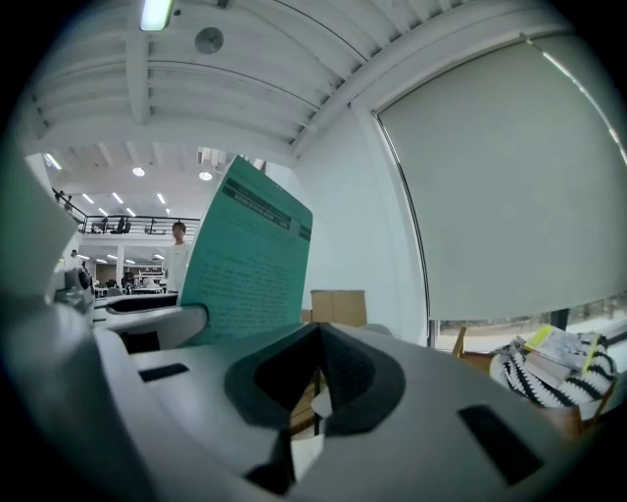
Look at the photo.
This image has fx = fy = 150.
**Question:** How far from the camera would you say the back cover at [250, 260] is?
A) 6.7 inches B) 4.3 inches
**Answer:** A) 6.7 inches

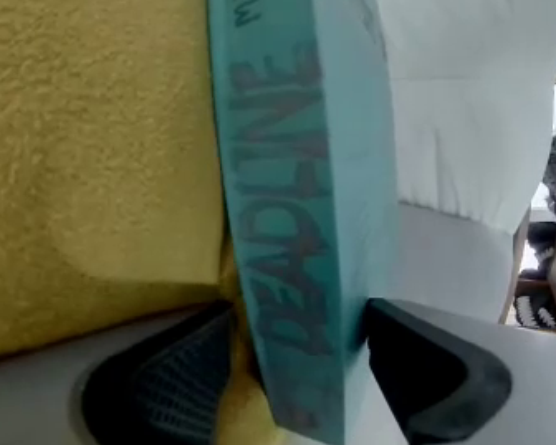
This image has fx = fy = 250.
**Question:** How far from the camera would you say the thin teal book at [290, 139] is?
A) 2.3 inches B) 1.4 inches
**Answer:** A) 2.3 inches

